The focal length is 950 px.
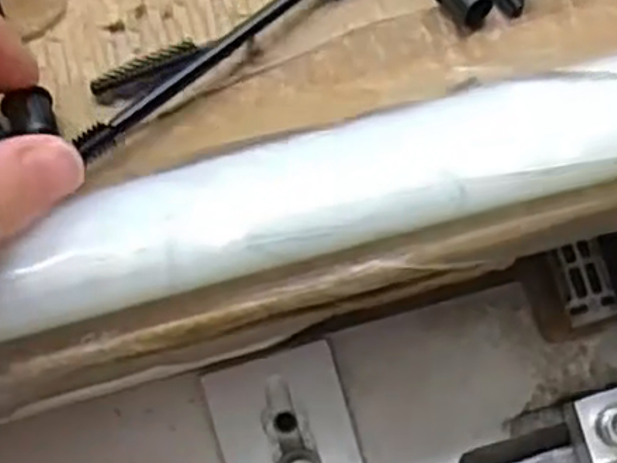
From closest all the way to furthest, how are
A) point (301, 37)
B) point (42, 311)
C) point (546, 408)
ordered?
point (42, 311) < point (301, 37) < point (546, 408)

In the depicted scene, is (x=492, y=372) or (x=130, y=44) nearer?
(x=130, y=44)

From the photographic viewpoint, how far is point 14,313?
0.617ft

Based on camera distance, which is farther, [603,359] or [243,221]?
[603,359]

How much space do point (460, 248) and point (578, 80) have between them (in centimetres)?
4.4

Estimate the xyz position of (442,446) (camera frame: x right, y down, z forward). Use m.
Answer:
(0.039, 0.063, 0.273)

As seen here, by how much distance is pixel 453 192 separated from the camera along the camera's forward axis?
0.195m

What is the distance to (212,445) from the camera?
0.871 ft

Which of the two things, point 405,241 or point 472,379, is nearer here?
point 405,241

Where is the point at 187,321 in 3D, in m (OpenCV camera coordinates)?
(-0.025, 0.019, 0.199)

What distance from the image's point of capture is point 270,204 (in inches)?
7.69

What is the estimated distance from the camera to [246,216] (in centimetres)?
19.5

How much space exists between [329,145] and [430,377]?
0.341 ft

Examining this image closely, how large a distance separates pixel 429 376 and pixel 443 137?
101mm

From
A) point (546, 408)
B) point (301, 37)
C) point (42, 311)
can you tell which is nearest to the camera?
point (42, 311)

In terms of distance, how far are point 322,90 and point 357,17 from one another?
2.2cm

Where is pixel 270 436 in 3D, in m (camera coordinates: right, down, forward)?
(-0.011, 0.058, 0.263)

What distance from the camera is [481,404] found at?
0.907 ft

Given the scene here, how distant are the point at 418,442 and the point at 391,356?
2.6 cm

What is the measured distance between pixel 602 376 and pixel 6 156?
0.604 ft

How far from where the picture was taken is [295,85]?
0.222 meters

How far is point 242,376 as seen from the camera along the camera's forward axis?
26.7cm

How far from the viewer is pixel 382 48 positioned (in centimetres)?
22.5
